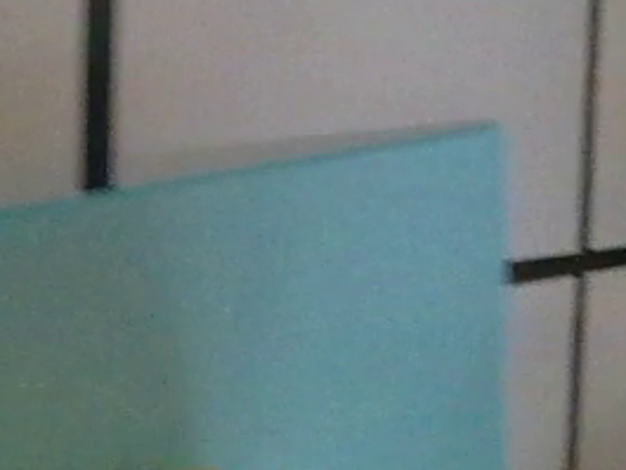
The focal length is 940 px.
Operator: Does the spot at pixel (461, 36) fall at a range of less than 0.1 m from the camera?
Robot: no
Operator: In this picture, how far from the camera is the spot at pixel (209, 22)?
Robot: approximately 0.097 m
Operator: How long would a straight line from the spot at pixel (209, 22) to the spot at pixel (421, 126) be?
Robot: approximately 0.040 m
